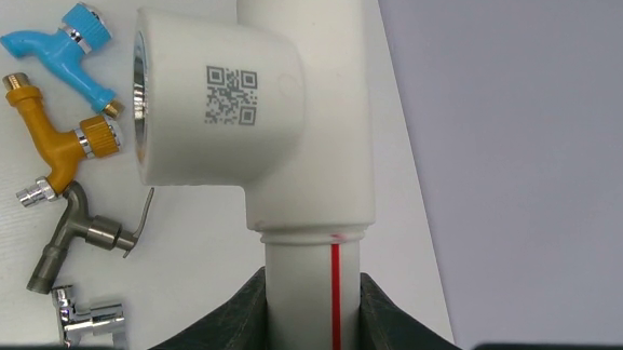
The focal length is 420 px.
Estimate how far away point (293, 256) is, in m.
0.106
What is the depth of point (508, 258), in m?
0.599
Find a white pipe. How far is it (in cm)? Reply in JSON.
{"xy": [313, 281], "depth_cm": 10.6}
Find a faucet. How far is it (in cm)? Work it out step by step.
Location: (83, 32)
Opposite edges: (58, 77), (100, 16)
Size in pixels = √((100 − 58)² + (77 − 16)²) = 74 px
Actual size ≈ 6.8 cm
Distance from the camera = focal length × actual size / size in pixels = 420 × 6.8 / 74 = 38.6 cm
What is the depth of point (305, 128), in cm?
9.7
